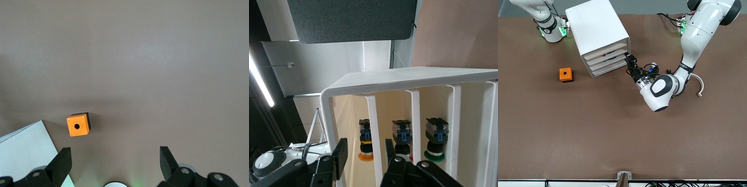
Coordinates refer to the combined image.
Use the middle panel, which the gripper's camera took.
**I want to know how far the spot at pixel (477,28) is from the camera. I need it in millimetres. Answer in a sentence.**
The z-distance from the camera to the spot at pixel (477,28) is 299 millimetres.

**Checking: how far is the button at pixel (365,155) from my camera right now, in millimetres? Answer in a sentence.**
The estimated depth of the button at pixel (365,155) from the camera is 300 millimetres.

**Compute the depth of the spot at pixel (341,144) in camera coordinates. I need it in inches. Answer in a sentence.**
The range from the camera to the spot at pixel (341,144) is 5.7 inches.

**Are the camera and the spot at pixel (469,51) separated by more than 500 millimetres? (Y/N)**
N.

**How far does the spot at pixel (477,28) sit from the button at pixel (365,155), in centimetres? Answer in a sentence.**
The distance separating the button at pixel (365,155) and the spot at pixel (477,28) is roughly 33.9 centimetres.

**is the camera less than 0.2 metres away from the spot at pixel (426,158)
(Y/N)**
N.

